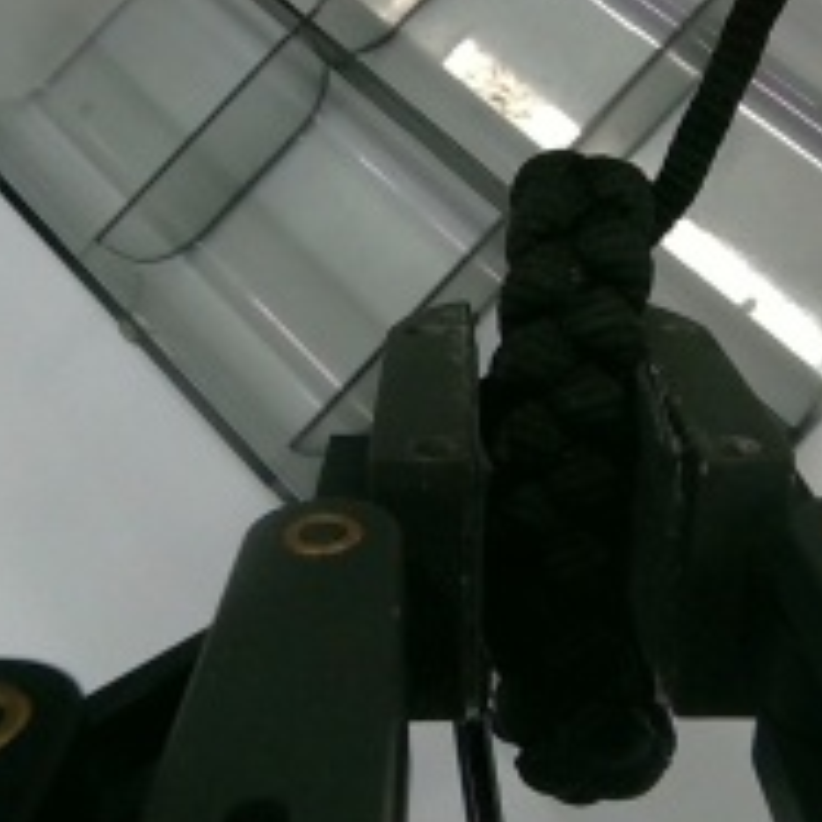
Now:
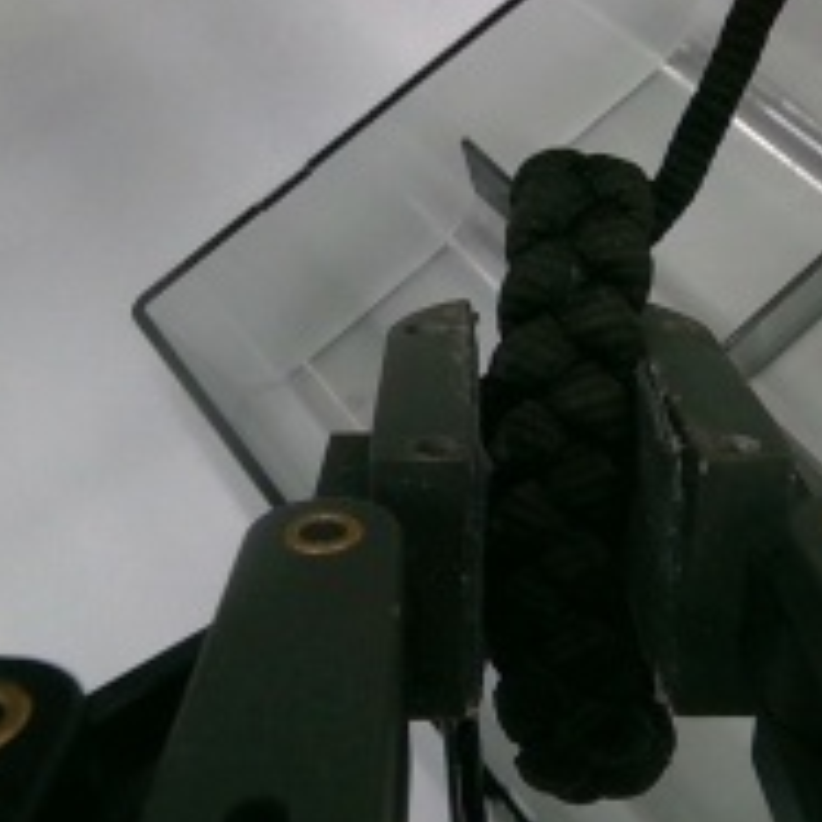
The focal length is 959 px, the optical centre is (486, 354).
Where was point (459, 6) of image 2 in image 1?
out of view
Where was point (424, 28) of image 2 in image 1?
out of view
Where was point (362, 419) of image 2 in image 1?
[91, 121]
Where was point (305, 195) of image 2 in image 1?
out of view
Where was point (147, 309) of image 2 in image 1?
out of view
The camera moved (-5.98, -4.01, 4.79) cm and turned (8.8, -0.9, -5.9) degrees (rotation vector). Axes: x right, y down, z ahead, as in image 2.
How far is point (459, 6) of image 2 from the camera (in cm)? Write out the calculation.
Same point in image 1: out of view, so can't triangulate
Estimated depth ≈ 21.4 cm
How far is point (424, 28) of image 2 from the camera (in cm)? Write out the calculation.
Same point in image 1: out of view, so can't triangulate
Estimated depth ≈ 21.4 cm
